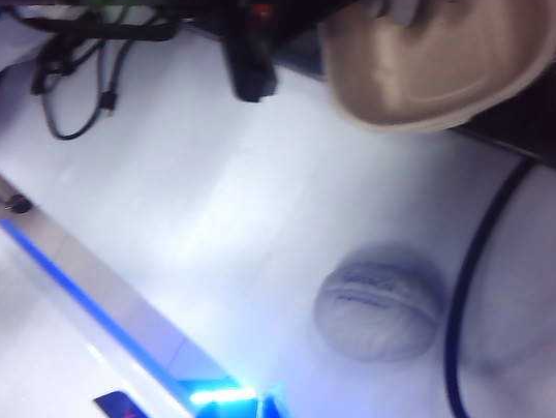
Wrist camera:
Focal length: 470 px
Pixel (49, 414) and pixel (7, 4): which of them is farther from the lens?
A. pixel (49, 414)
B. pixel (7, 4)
A. pixel (49, 414)
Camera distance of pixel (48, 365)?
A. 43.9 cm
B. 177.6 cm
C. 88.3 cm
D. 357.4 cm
A. 43.9 cm
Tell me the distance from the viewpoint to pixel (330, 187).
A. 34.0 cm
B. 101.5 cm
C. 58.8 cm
A. 34.0 cm
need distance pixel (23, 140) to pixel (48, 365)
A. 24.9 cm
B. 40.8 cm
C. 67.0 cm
A. 24.9 cm
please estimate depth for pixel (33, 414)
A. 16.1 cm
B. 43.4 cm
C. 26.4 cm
B. 43.4 cm
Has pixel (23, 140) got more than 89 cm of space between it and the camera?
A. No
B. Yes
A. No
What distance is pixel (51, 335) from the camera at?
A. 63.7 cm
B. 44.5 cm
B. 44.5 cm
